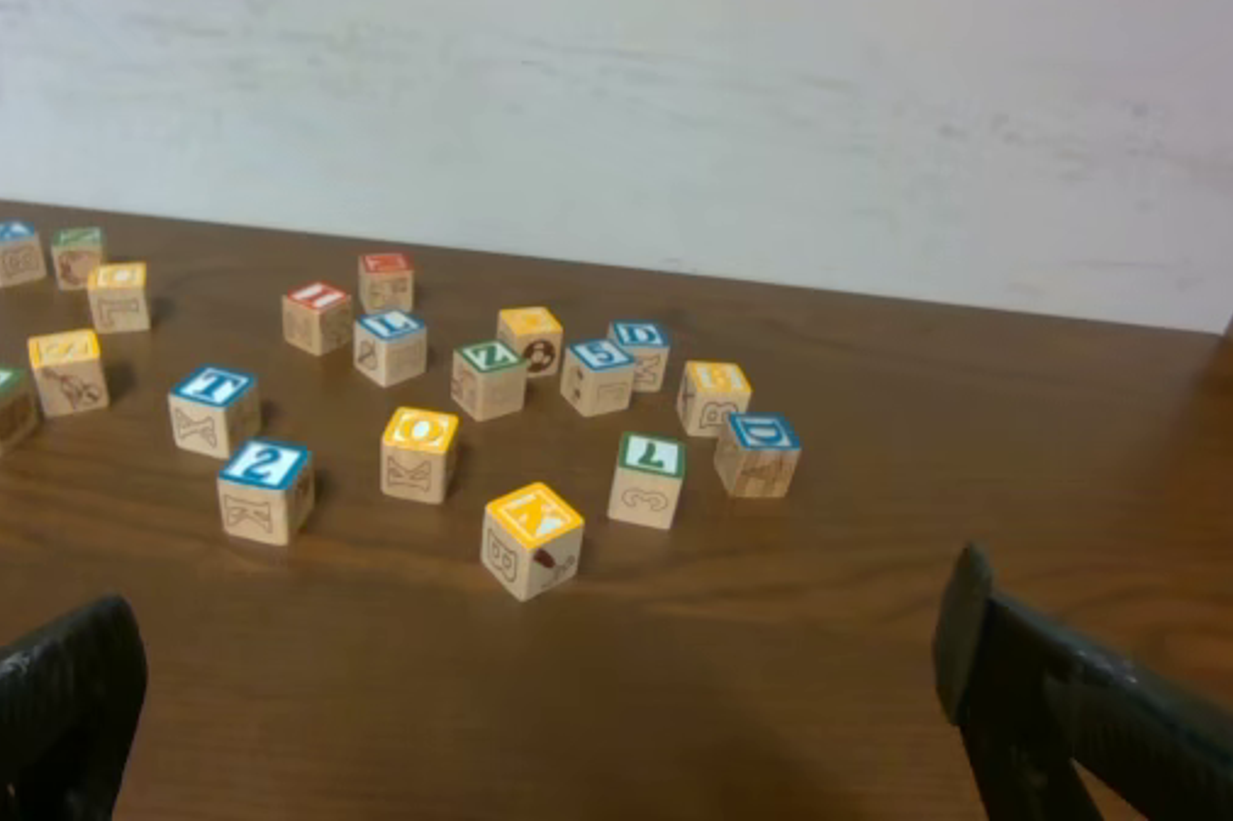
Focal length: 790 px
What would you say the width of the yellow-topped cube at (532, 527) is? 4.4 cm.
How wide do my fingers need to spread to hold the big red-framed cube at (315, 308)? 3.9 cm.
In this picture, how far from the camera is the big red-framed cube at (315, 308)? 44.7 cm.
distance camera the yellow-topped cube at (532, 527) 31.0 cm.
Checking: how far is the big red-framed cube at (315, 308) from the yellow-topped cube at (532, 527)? 20.9 cm.
